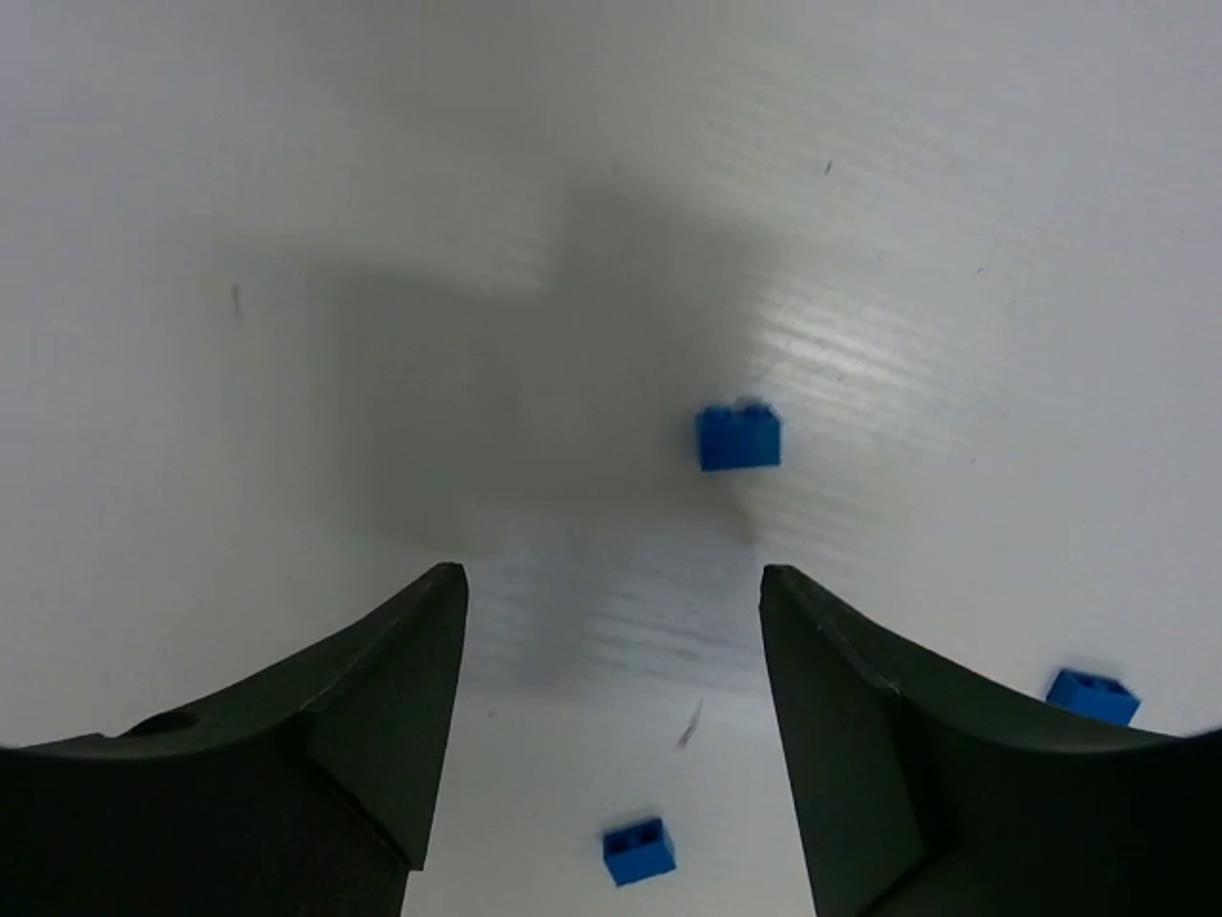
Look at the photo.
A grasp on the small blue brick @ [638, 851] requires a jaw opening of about 17 mm.
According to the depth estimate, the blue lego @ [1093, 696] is 170 mm from the camera.
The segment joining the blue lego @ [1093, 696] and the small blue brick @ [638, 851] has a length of 112 mm.
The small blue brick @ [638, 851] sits 181 mm from the camera.
